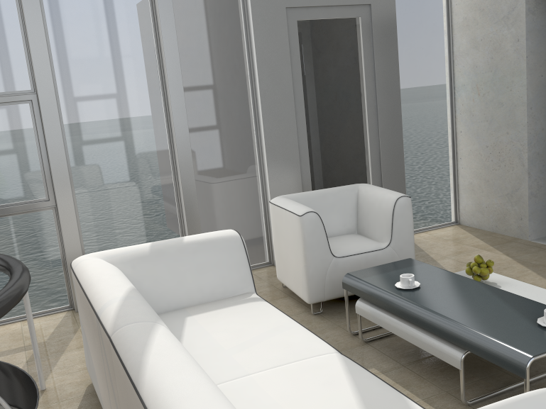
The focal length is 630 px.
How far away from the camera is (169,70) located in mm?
4741

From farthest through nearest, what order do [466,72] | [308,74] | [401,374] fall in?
1. [466,72]
2. [308,74]
3. [401,374]

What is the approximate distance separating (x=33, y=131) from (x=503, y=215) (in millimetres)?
3952

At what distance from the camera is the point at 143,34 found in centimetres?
474

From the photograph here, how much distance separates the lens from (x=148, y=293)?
3.36 meters

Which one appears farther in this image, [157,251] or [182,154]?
[182,154]

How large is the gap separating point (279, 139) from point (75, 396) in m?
2.64

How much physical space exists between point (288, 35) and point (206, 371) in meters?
3.28

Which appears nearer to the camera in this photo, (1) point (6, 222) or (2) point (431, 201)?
(1) point (6, 222)

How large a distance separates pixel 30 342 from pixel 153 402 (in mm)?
2805

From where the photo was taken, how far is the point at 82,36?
15.0 feet

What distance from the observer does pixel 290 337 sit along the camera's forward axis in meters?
2.84

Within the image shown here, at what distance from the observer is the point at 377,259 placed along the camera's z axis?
4.20 meters

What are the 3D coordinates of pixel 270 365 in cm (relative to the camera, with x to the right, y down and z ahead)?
(-1, 66, 257)

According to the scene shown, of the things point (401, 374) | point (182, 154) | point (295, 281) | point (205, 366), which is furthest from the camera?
point (182, 154)

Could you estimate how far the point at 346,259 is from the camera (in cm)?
413

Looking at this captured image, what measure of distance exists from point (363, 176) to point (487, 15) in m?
1.72

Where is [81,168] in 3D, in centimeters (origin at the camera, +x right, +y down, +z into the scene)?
(-141, -27, 469)

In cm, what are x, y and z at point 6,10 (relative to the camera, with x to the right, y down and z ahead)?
(-181, -132, 436)

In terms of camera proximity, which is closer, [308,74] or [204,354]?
[204,354]

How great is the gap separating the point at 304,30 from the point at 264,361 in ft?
10.9

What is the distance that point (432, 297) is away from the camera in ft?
10.3

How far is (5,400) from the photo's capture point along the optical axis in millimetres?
3835
